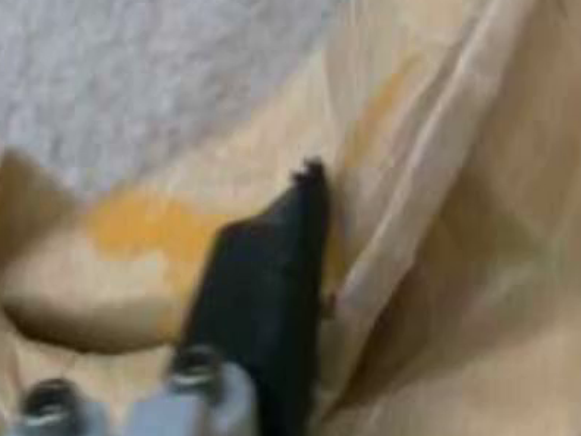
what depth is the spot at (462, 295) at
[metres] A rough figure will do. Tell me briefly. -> I'd estimate 0.11 metres.
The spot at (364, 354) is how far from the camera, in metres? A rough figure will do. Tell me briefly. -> Close to 0.11 metres.
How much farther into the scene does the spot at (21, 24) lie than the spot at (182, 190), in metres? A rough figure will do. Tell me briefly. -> 0.10 metres farther.
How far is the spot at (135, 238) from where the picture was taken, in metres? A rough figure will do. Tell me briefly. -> It's 0.14 metres away.
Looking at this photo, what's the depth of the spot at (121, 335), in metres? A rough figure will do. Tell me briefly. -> 0.13 metres from the camera.
